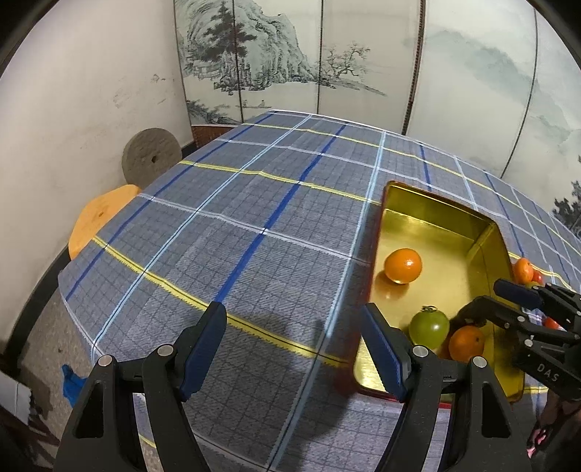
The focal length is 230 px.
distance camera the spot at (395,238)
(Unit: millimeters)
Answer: 250 mm.
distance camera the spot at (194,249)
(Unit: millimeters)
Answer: 240 mm.
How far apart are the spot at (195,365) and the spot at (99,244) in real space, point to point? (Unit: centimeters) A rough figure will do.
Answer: 30 cm.
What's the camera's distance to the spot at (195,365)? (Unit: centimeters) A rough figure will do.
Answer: 7 cm.
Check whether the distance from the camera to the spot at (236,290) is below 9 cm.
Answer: No.
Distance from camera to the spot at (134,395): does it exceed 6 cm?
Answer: Yes.
